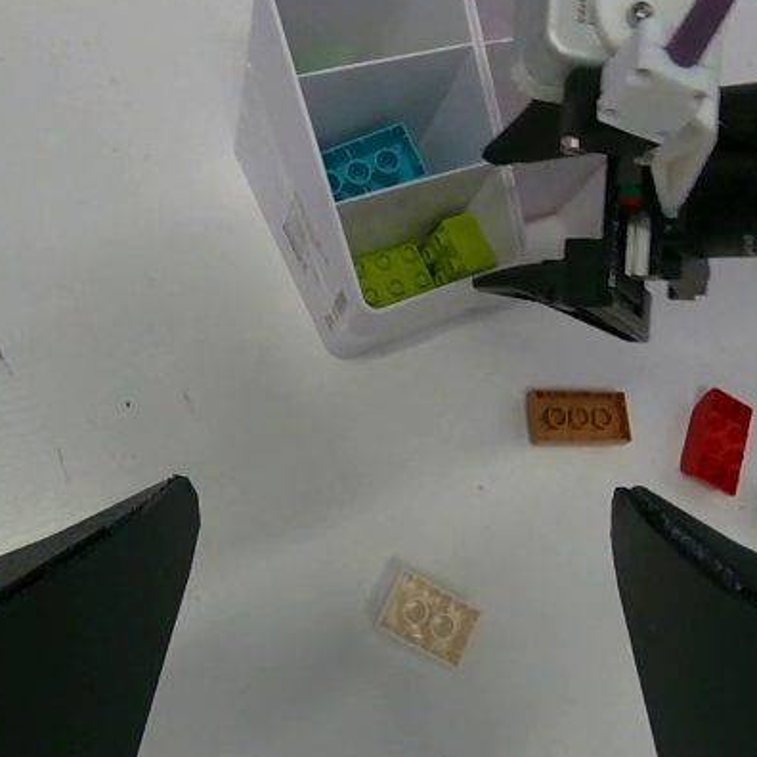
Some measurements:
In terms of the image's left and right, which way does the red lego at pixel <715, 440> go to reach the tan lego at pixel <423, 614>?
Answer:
left
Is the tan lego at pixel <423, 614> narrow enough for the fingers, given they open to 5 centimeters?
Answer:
yes
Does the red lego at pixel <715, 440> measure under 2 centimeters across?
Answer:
no
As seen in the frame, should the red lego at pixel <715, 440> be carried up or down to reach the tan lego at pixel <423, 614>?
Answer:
down
